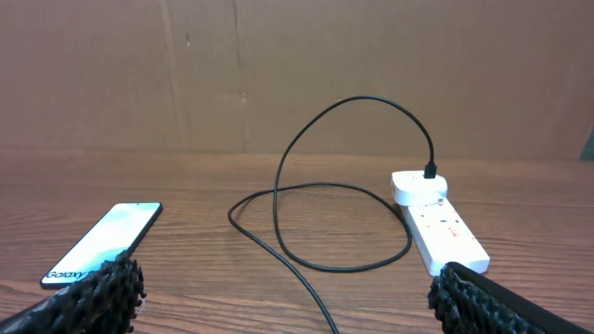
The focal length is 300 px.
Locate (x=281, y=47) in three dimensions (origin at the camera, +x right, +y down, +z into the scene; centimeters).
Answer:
(-2.3, -21.9, 55.8)

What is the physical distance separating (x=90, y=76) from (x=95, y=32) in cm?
9.0

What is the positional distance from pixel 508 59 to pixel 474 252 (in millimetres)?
391

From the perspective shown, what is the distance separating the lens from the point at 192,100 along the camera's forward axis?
0.62 m

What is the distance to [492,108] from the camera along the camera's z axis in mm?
560

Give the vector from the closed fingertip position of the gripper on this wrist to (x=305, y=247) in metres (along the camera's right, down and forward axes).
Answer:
(0.014, 0.066, 0.278)

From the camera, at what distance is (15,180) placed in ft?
1.84

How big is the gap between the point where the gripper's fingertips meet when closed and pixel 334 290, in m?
0.24

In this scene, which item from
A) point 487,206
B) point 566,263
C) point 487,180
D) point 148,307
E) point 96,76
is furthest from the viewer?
point 96,76

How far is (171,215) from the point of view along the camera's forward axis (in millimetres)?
441

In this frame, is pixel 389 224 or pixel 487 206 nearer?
pixel 389 224

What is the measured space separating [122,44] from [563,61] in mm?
808

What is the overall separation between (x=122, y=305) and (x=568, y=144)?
0.76m

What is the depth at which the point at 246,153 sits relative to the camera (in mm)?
643

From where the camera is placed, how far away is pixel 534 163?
0.56m

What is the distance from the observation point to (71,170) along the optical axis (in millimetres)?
591

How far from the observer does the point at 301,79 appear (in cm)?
57.7

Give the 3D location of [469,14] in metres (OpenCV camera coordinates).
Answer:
(0.295, -0.255, 0.503)

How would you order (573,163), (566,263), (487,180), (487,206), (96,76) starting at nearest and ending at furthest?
(566,263) → (487,206) → (487,180) → (573,163) → (96,76)

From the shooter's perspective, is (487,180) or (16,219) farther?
(487,180)

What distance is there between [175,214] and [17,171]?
16.13 inches

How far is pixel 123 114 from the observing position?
2.126 ft

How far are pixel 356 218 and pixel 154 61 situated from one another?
1.612 feet

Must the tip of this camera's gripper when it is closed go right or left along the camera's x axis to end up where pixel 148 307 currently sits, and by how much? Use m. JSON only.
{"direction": "left", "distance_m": 0.145}

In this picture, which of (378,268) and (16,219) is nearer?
(378,268)

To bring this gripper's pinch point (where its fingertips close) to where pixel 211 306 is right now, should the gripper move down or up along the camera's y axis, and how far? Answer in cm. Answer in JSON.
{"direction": "down", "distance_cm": 10.5}

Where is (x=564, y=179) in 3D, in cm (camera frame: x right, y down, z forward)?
(46.1, 2.4, 50.9)
